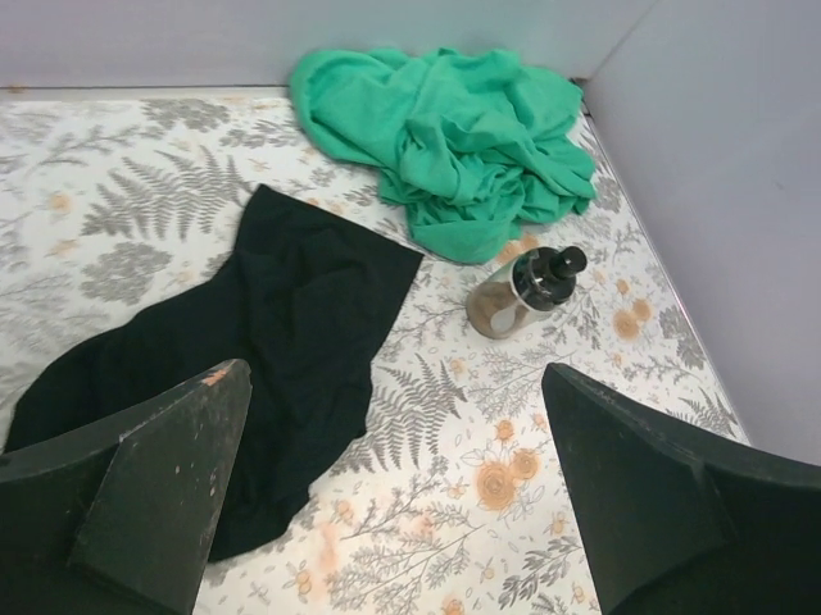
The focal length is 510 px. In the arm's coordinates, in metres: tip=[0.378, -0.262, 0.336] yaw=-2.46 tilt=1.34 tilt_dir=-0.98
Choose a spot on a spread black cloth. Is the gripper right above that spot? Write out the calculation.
Spread black cloth: at (284, 322)
Where the gripper would land: (257, 479)
Gap right in the picture ≈ 0.002 m
Gap up in the picture ≈ 0.118 m
Picture right, in the arm's axes = (cos(yaw), sin(yaw)) = (cos(-2.46), sin(-2.46)) = (-0.777, -0.630)
Picture up, in the arm's axes = (-sin(yaw), cos(yaw)) = (0.630, -0.777)
Move = gap right · picture right + gap up · picture up = 0.002 · (-0.777, -0.630) + 0.118 · (0.630, -0.777) = (0.073, -0.093) m
New position = tip + move = (0.378, -0.262) + (0.073, -0.093) = (0.451, -0.355) m
Length of the move = √(0.073² + (-0.093)²) = 0.118 m
Lined up (within 0.02 m)? 0.118 ≥ 0.02, so no
